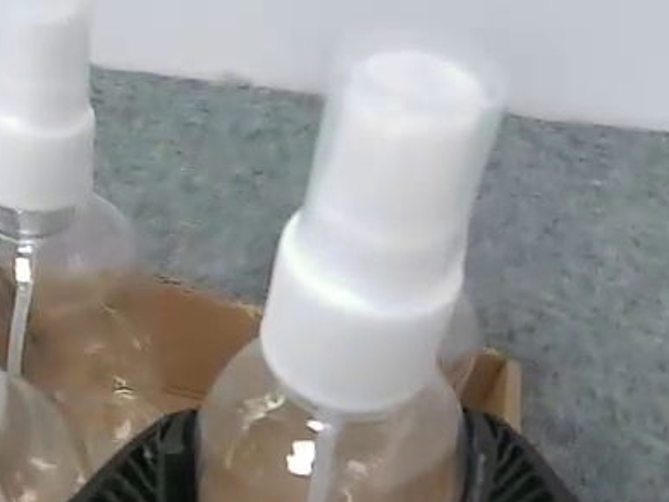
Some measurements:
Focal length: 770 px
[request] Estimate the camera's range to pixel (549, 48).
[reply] 442 millimetres.
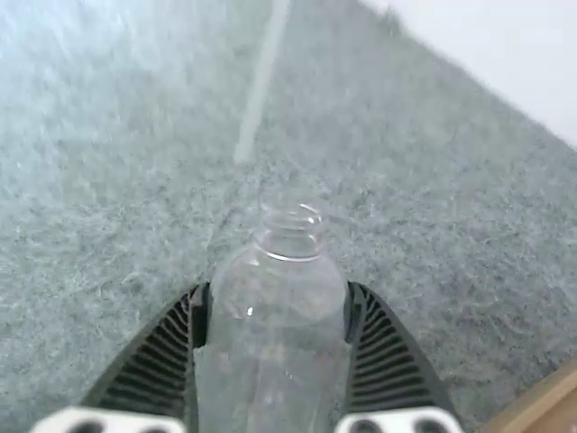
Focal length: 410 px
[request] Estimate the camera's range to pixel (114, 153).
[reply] 273 millimetres.
